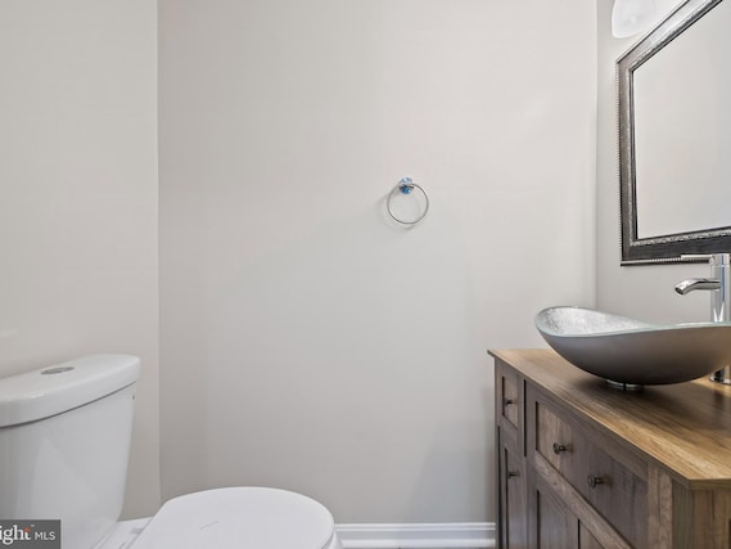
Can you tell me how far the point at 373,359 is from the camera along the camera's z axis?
157 cm

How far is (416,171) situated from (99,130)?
1.04 meters

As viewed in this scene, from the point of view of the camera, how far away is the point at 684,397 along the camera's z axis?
772mm

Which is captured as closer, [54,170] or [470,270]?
[54,170]

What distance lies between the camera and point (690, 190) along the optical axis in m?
1.05

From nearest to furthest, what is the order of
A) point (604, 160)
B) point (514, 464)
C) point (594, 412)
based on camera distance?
point (594, 412) → point (514, 464) → point (604, 160)

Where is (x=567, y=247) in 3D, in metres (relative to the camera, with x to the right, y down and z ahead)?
(0.77, -0.10, 1.54)

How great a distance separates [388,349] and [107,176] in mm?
1102

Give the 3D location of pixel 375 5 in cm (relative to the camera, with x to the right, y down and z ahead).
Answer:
(4, -101, 155)

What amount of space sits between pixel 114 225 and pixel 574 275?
5.32 ft

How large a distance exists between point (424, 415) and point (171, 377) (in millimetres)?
970

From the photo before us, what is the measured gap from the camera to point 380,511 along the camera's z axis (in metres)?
1.56

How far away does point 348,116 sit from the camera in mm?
1568

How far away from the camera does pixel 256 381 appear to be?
159 cm

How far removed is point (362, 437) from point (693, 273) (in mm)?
1189

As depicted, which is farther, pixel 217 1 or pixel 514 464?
pixel 217 1

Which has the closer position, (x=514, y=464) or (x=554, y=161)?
(x=514, y=464)

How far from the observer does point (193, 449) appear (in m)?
1.59

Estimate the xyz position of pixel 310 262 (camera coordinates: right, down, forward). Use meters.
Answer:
(-0.21, -0.04, 1.57)

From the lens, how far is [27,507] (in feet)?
2.70

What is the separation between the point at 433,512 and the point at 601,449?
1074 millimetres

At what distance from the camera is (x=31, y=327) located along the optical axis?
1.07 m

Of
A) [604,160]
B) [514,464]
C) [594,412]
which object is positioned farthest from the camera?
[604,160]
